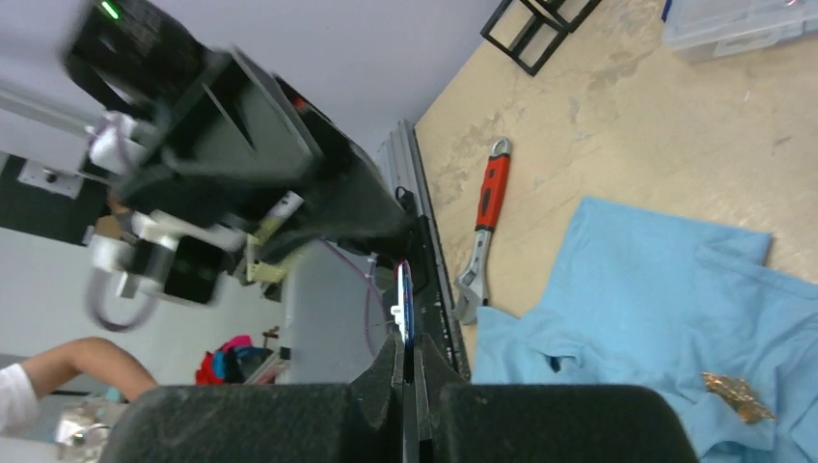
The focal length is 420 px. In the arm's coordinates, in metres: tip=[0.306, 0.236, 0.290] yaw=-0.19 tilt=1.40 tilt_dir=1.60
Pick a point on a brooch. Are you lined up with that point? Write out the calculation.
Brooch: at (740, 396)
Spot straight below the gripper: (721, 412)
Gap right in the image ≈ 0.020 m
Gap up in the image ≈ 0.005 m
Image right, in the arm's axes = (cos(yaw), sin(yaw)) = (cos(-0.19), sin(-0.19)) = (0.982, -0.189)
Image up, in the arm's axes = (-sin(yaw), cos(yaw)) = (0.189, 0.982)
Move = gap right × image right + gap up × image up = 0.020 × (0.982, -0.189) + 0.005 × (0.189, 0.982) = (0.021, 0.001) m
New position = tip + move = (0.306, 0.236) + (0.021, 0.001) = (0.327, 0.237) m
Distance to move = √(0.021² + 0.001²) = 0.021 m
Lined up (within 0.02 m)? 0.021 ≥ 0.02, so no
